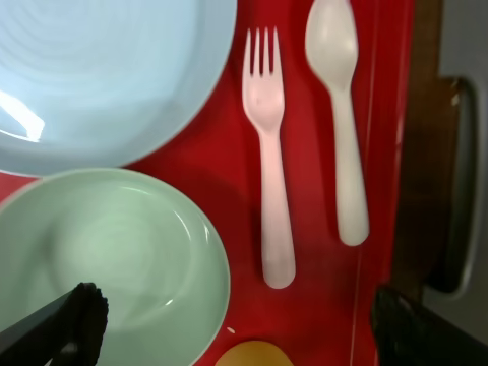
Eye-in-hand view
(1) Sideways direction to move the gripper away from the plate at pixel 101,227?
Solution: right
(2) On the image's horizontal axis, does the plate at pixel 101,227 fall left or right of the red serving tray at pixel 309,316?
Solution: left
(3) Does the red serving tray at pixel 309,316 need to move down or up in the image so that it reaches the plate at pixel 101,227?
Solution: up
